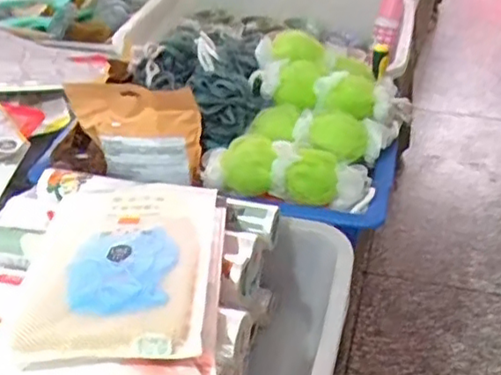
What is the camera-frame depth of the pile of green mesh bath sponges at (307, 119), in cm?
89.5
